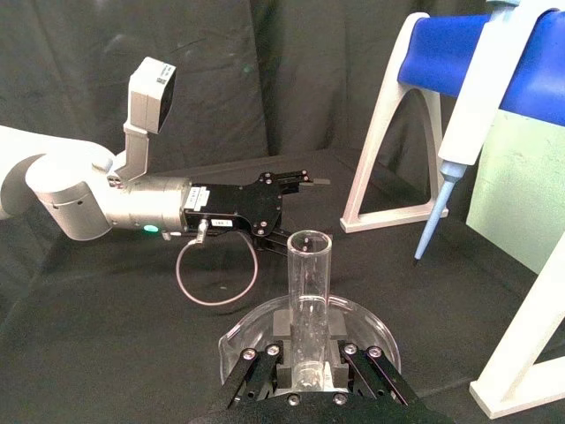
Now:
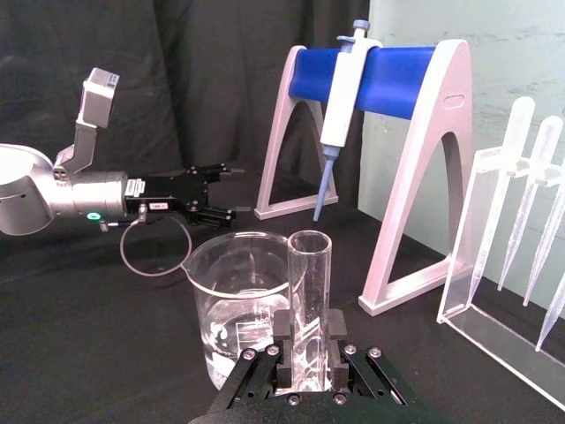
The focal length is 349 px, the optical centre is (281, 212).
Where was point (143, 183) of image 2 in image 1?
[207, 193]
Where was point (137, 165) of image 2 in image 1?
[221, 151]
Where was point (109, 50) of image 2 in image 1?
[197, 27]
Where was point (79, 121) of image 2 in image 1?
[127, 125]
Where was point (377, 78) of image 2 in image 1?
[548, 62]
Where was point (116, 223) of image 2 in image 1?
[179, 233]
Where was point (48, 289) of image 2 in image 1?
[109, 295]
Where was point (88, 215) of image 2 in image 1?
[145, 227]
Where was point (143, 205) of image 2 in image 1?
[204, 221]
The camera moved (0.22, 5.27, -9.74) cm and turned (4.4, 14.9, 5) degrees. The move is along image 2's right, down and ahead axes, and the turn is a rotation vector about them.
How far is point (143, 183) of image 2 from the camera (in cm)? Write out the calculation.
In image 1: (207, 193)
Lens distortion: small
With the camera's turn undone = (207, 193) rotated by (-4.4, -14.9, -5) degrees = (104, 231)
Parallax in y = 231 - 183 = 48 px
Pixels from centre = 231 - 212 = 19 px
Depth = (focal length * move down - pixels from centre * move ahead) / parallax = (349 * 5.27 - 19 * (-9.74)) / 48 = (1839.23 - (-185.06)) / 48 = 2024.29 / 48 = 42.2 cm
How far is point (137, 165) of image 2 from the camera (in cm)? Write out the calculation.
In image 1: (221, 151)
Lens distortion: small
With the camera's turn undone = (221, 151) rotated by (-4.4, -14.9, -5) degrees = (118, 184)
Parallax in x = 118 - 137 = -19 px
Pixels from centre = 118 - 281 = -163 px
Depth = (focal length * move right - pixels from centre * move ahead) / parallax = (349 * 0.22 - (-163) * (-9.74)) / (-19) = (76.78 - 1587.62) / (-19) = -1510.84 / (-19) = 79.5 cm
